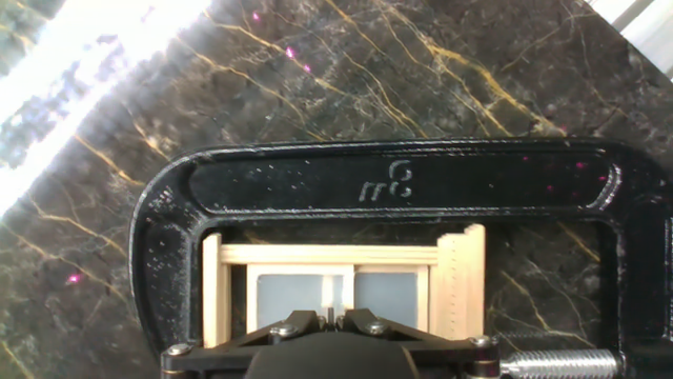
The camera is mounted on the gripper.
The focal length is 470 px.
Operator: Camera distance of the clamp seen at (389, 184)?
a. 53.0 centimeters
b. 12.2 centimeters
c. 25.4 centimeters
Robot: c
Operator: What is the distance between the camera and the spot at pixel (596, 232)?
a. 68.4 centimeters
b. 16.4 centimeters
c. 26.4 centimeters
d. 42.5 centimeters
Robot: c
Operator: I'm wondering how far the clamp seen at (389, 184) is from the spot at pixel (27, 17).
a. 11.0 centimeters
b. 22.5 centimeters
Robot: b
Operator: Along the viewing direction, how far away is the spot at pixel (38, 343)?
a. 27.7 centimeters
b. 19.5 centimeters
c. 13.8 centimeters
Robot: a
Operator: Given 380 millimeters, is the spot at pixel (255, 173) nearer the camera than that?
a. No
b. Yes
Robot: b
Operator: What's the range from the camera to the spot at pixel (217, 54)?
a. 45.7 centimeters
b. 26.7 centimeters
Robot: b
